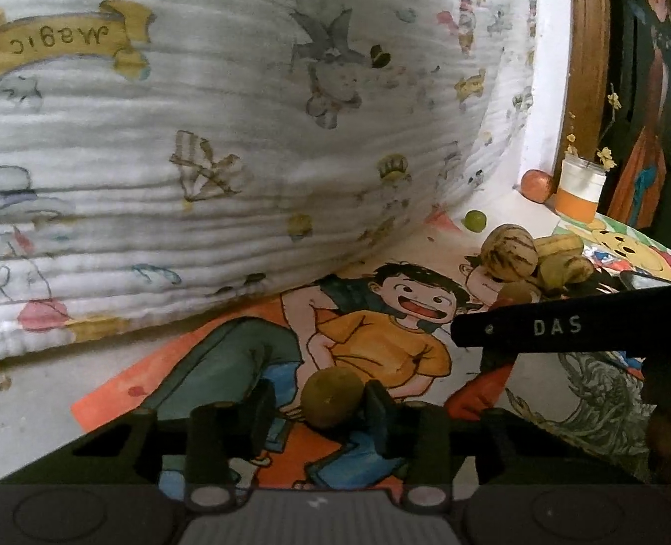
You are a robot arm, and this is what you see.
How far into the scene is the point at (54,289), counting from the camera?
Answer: roughly 115 millimeters
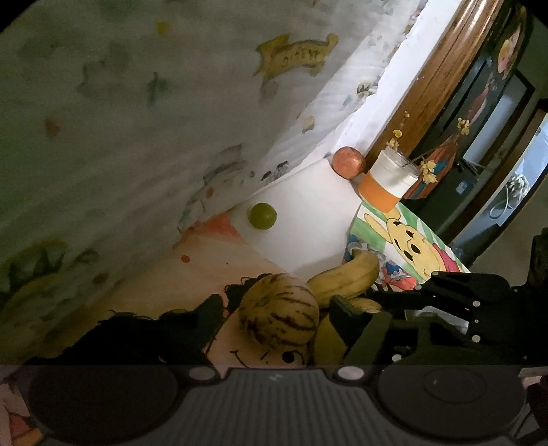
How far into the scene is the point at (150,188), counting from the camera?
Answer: roughly 83 millimeters
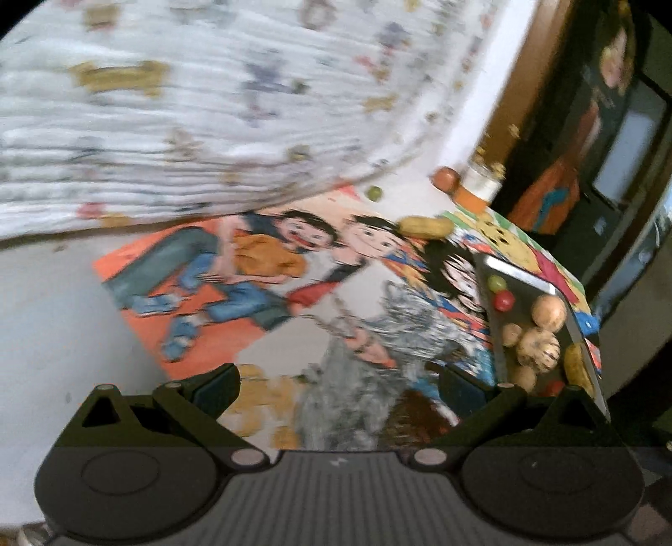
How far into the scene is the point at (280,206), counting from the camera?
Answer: roughly 373 millimeters
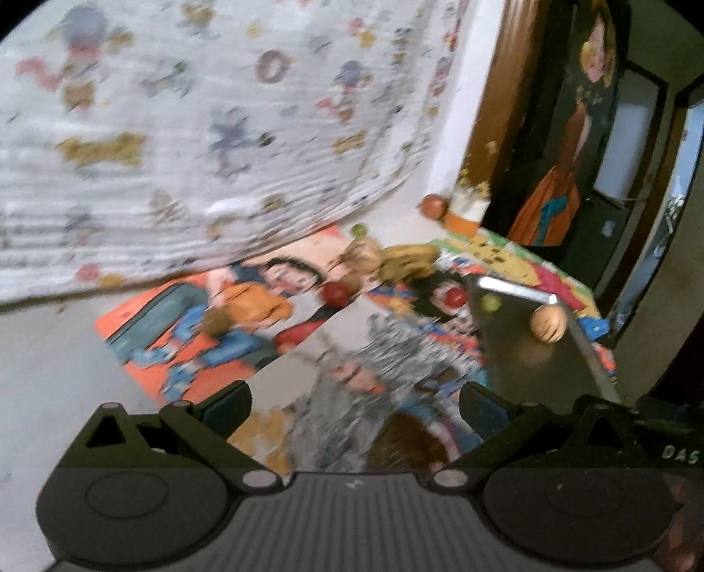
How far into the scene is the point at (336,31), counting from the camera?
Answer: roughly 265 millimeters
